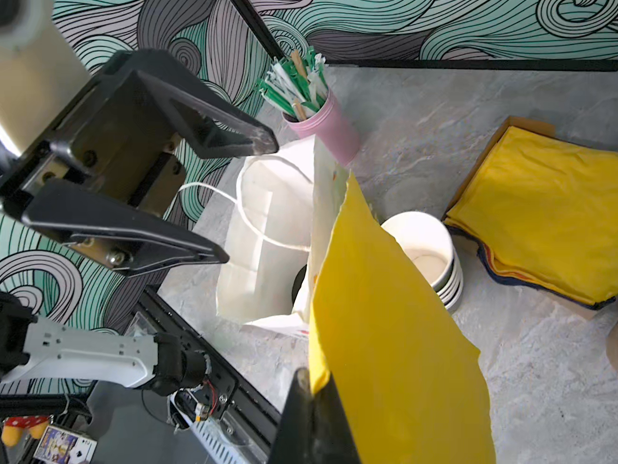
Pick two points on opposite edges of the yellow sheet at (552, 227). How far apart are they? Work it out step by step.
Physical span ≈ 20.0 cm
Edge pixels: (534, 282), (580, 147)
Apparent span = sqrt((580 - 534)^2 + (282 - 147)^2) = 143 px
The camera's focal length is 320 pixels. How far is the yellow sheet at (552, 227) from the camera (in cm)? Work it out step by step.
Distance = focal length * physical span / apparent span = 320 * 20.0 / 143 = 44.8 cm
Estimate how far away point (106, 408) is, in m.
0.723
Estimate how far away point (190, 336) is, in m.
0.690
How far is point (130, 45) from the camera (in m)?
0.707
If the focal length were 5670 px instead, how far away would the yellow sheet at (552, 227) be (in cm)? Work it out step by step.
Distance = focal length * physical span / apparent span = 5670 * 20.0 / 143 = 793.0 cm
